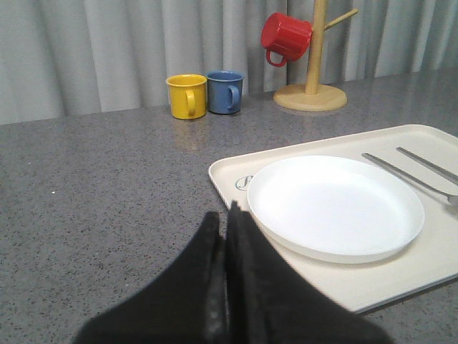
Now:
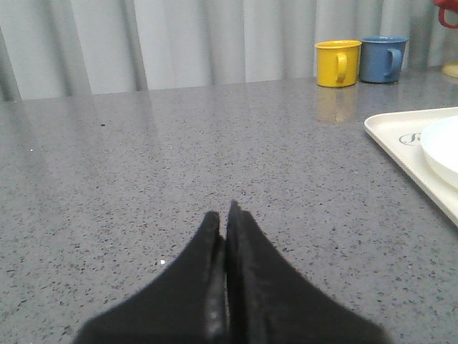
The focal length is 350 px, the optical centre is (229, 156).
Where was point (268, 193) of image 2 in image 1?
[125, 262]
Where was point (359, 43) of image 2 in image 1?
[205, 80]
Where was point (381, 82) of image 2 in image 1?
[226, 113]
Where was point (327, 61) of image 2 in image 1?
[178, 97]
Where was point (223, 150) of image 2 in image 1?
[80, 211]
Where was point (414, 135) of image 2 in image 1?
[247, 178]
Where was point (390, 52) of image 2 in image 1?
[230, 89]
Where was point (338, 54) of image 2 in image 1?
[186, 92]
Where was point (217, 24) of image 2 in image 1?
[64, 55]
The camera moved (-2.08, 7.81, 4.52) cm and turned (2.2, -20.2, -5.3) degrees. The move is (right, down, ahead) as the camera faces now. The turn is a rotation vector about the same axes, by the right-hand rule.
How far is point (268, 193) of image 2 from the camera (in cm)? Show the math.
Same point in image 1: (125, 262)
Lens distortion: small
Corrected for the turn = (125, 262) rotated by (-2.2, 20.2, 5.3) degrees = (241, 268)
Shift in y = 268 - 193 = 75 px
Pixels from centre = 268 - 156 = 112 px
Depth = (focal length · move down - pixels from centre · move ahead) / shift = (350 · 7.81 - 112 · 4.52) / 75 = (2733.5 - 506.24) / 75 = 2227.26 / 75 = 29.7 cm
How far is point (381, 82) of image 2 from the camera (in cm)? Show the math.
Same point in image 1: (226, 113)
Lens distortion: small
Corrected for the turn = (226, 113) rotated by (-2.2, 20.2, 5.3) degrees = (358, 130)
Shift in y = 130 - 82 = 48 px
Pixels from centre = 130 - 156 = -26 px
Depth = (focal length · move down - pixels from centre · move ahead) / shift = (350 · 7.81 - (-26) · 4.52) / 48 = (2733.5 - (-117.52)) / 48 = 2851.02 / 48 = 59.4 cm
